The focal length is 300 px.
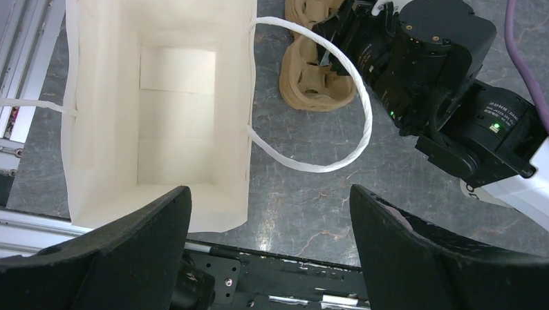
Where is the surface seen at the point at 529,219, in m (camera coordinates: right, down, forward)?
(0.560, 0.142, 0.651)

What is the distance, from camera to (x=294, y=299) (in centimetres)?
49.3

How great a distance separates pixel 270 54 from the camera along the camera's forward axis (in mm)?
492

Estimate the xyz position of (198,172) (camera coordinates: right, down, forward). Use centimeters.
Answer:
(-11.7, 2.7, 45.6)

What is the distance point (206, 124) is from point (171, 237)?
354 mm

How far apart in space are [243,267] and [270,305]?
7.8 centimetres

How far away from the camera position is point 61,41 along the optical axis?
0.411 meters

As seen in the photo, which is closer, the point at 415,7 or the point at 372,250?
the point at 372,250

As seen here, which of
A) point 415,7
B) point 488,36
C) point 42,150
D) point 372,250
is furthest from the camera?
point 42,150

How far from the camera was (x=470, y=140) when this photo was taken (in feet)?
0.850

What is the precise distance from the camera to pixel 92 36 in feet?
0.694

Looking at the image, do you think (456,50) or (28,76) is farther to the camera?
(28,76)

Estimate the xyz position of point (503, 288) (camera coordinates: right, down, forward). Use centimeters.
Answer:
(3.9, 2.3, 5.1)

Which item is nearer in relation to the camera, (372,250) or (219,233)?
(372,250)

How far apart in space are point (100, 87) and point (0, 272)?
22.1cm

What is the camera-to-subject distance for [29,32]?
1.348ft

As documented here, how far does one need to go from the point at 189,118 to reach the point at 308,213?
9.73 inches

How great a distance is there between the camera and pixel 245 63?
0.216 m

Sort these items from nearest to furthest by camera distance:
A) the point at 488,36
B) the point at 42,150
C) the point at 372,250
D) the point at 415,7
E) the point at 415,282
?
the point at 415,282
the point at 372,250
the point at 488,36
the point at 415,7
the point at 42,150

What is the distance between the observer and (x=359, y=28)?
0.324 metres

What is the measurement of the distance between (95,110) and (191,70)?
0.818ft

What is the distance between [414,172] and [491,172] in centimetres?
31.4

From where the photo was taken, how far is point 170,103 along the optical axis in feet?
1.456
